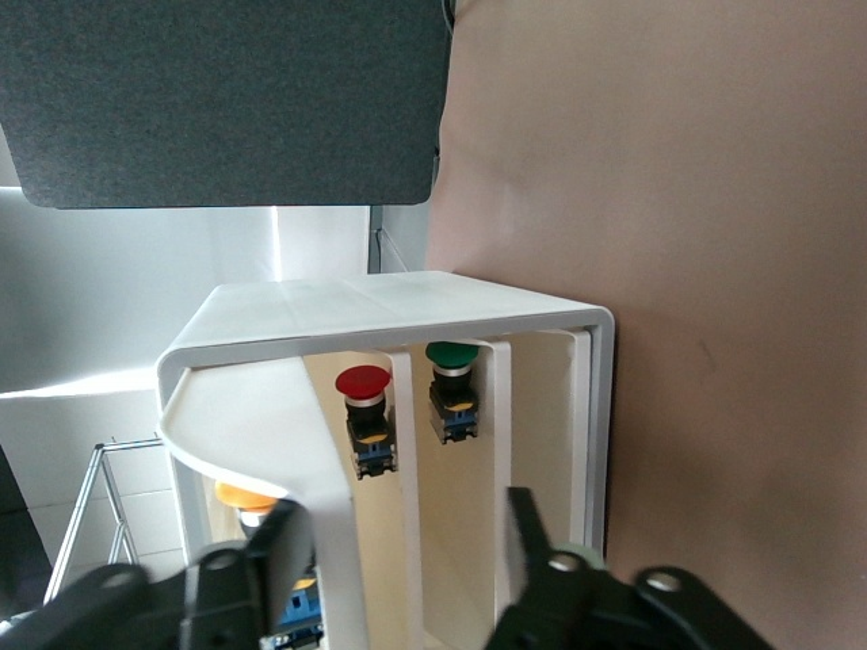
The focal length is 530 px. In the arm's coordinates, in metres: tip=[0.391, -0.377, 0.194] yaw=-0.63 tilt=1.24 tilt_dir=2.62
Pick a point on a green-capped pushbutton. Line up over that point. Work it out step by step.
Green-capped pushbutton: pixel (450, 355)
Where the gripper would land: (848, 435)
Offset right in the picture ≈ -0.200 m
Offset up in the picture ≈ 0.003 m
Picture right, in the arm's axes = (cos(yaw), sin(yaw)) = (cos(-0.63), sin(-0.63)) = (0.808, -0.589)
Picture up, in the arm's axes = (-sin(yaw), cos(yaw)) = (0.589, 0.808)
Move = offset right × picture right + offset up × picture up = -0.200 × (0.808, -0.589) + 0.003 × (0.589, 0.808) = (-0.160, 0.120) m
Goal = tip + move = (0.391, -0.377) + (-0.160, 0.120) = (0.231, -0.257) m
Distance to move = √((-0.160)² + 0.120²) = 0.200 m
Lined up before moving (within 0.02 m)? 0.200 ≥ 0.02, so no
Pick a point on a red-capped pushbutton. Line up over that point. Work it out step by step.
Red-capped pushbutton: pixel (362, 382)
Where the gripper would land: (848, 435)
Offset right in the picture ≈ -0.210 m
Offset up in the picture ≈ -0.013 m, ignoring height (the point only appears above the landing spot because of the viewpoint)
Picture right, in the arm's axes = (cos(yaw), sin(yaw)) = (cos(-0.63), sin(-0.63)) = (0.808, -0.589)
Picture up, in the arm's axes = (-sin(yaw), cos(yaw)) = (0.589, 0.808)
Move = offset right × picture right + offset up × picture up = -0.210 × (0.808, -0.589) + (-0.013) × (0.589, 0.808) = (-0.177, 0.113) m
Goal = tip + move = (0.391, -0.377) + (-0.177, 0.113) = (0.214, -0.264) m
Distance to move = √((-0.177)² + 0.113²) = 0.210 m
Lined up before moving (within 0.02 m)? 0.210 ≥ 0.02, so no
